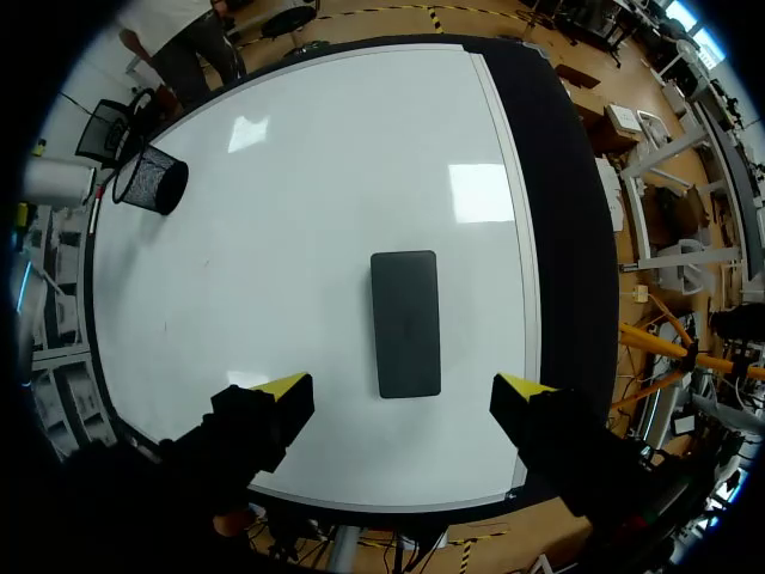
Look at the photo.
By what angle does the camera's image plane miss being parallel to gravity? 84 deg
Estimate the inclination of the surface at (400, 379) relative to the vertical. 89 deg
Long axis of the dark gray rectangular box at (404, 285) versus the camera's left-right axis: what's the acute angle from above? 87 deg
